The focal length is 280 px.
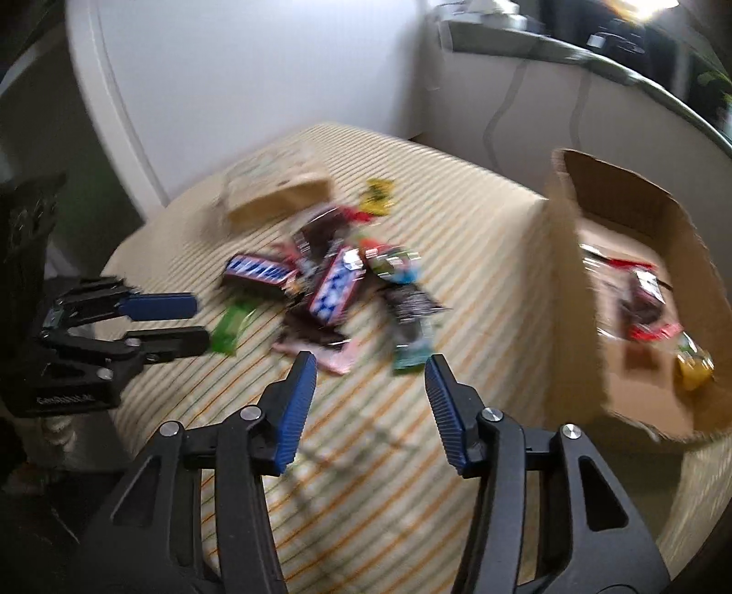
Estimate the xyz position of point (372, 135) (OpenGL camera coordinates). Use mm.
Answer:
(6, 219, -362)

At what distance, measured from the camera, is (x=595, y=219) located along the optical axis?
8.60 inches

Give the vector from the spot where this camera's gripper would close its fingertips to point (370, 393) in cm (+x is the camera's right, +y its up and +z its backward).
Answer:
(0.0, -2.2, -2.1)

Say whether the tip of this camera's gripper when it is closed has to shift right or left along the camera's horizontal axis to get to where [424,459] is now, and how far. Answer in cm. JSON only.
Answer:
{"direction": "right", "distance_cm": 2.8}

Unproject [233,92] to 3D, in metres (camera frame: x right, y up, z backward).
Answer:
(-0.202, 0.295, -0.311)

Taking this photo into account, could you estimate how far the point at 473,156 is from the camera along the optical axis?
575 mm

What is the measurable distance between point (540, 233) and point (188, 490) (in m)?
0.286

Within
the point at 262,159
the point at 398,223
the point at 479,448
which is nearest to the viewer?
the point at 479,448

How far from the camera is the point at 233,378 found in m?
0.159

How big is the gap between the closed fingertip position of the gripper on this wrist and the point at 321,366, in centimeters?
4.5

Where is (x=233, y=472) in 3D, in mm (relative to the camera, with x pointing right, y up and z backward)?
(-31, -43, -50)

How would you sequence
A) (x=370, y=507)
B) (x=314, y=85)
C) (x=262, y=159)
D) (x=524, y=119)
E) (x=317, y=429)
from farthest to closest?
(x=524, y=119)
(x=314, y=85)
(x=262, y=159)
(x=317, y=429)
(x=370, y=507)

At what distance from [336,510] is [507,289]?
0.587ft

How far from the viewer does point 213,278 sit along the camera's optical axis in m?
0.216

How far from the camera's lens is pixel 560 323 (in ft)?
0.475

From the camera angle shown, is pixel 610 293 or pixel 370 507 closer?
pixel 370 507

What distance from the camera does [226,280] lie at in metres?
0.194

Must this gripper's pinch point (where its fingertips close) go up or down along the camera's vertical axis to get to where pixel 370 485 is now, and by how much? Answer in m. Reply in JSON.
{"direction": "down", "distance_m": 0.063}

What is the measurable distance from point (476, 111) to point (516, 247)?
1.539 feet

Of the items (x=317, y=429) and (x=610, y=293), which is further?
(x=610, y=293)

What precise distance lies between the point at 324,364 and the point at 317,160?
0.196m

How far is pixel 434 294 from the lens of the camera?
19.0cm

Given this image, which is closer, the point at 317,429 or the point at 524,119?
the point at 317,429

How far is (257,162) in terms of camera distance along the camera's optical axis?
262 mm

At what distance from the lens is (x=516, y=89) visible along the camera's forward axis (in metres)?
0.395

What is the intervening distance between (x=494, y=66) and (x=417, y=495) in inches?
26.12
